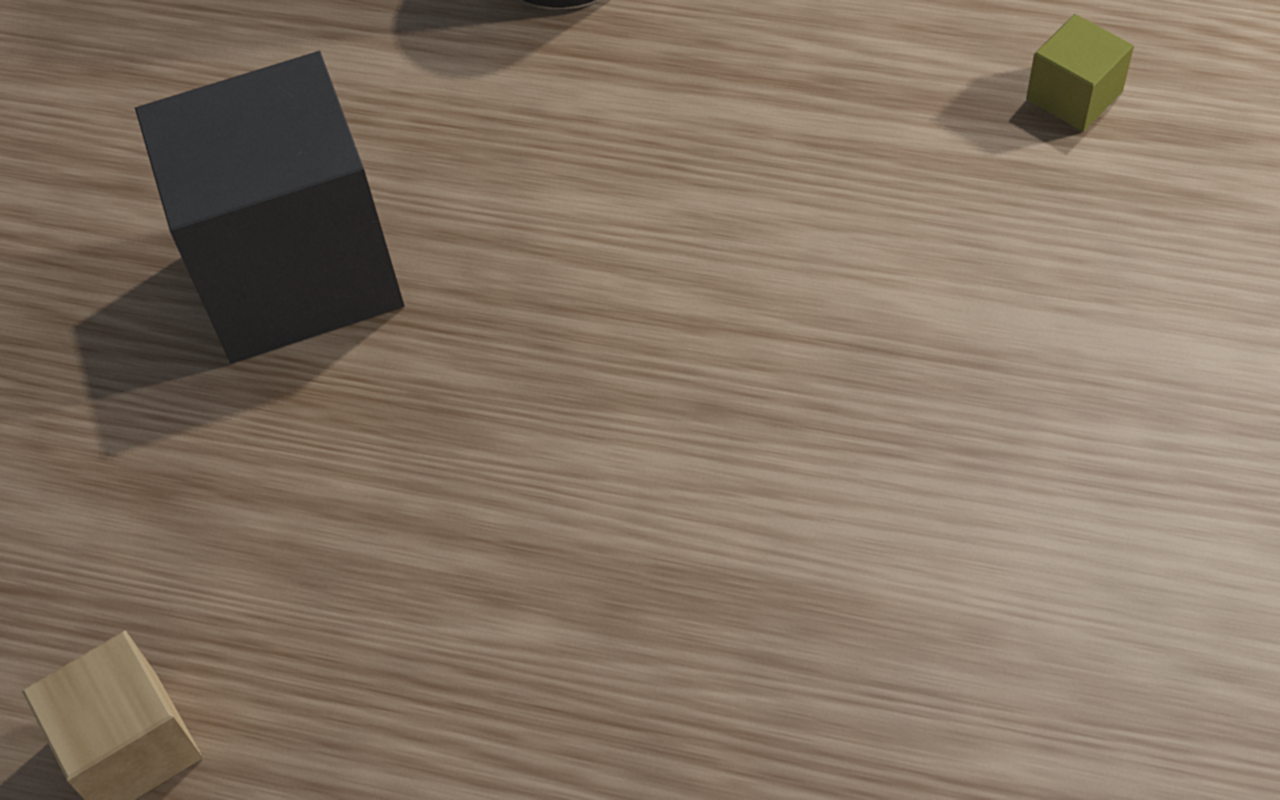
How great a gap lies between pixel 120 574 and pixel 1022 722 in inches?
14.51

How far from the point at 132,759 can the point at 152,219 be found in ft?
0.93

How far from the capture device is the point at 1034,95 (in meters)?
0.84

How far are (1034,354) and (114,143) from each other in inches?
17.65

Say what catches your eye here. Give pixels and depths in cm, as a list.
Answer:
- box (270, 206): 72.3 cm

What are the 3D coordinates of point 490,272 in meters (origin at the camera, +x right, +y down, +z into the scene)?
(-0.068, -0.058, 0.814)

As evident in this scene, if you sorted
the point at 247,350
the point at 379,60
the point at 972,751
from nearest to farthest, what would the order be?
the point at 972,751, the point at 247,350, the point at 379,60

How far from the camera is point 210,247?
2.394ft

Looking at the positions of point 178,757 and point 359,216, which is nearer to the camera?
point 178,757

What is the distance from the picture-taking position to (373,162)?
0.85 m

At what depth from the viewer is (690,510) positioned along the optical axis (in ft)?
2.43

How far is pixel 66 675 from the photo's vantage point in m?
0.67

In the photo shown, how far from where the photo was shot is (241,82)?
0.75m

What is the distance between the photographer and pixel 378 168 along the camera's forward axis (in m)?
0.85

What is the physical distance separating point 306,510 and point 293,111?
0.545ft

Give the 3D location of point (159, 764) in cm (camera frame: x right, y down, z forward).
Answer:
(-18.2, 13.8, 67.8)

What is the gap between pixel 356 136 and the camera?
863mm

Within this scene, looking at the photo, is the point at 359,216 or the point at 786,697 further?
the point at 359,216
